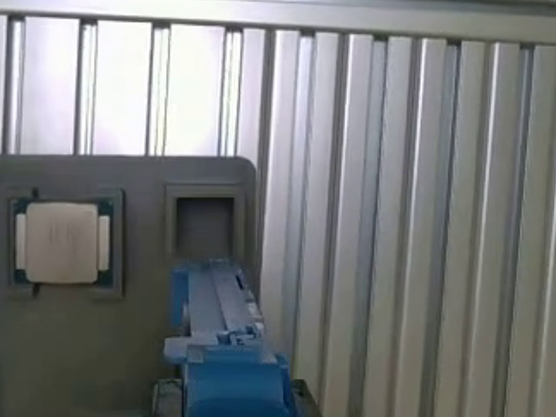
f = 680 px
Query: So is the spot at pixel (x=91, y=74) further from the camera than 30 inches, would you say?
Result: no
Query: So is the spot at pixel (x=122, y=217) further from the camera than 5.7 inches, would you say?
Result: yes
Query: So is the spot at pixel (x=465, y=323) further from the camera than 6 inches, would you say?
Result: yes
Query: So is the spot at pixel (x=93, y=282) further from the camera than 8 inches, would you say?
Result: yes
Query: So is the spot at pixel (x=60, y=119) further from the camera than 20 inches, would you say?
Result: no
